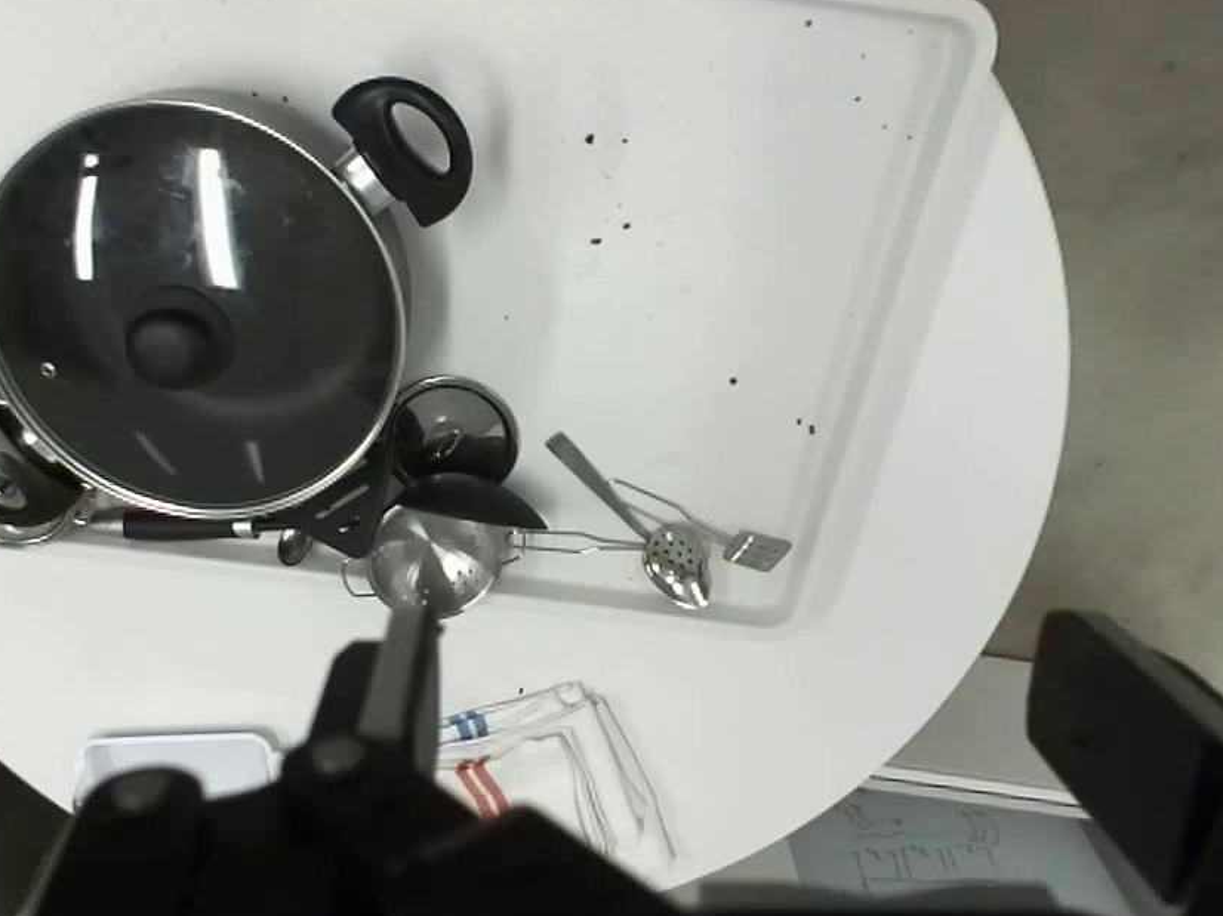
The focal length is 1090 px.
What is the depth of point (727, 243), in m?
0.707
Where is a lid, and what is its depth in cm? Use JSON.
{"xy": [259, 310], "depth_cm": 66.2}
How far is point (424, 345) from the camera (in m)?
0.734
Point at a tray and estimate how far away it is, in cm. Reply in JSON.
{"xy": [680, 273], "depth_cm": 71.5}
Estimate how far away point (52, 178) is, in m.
0.606
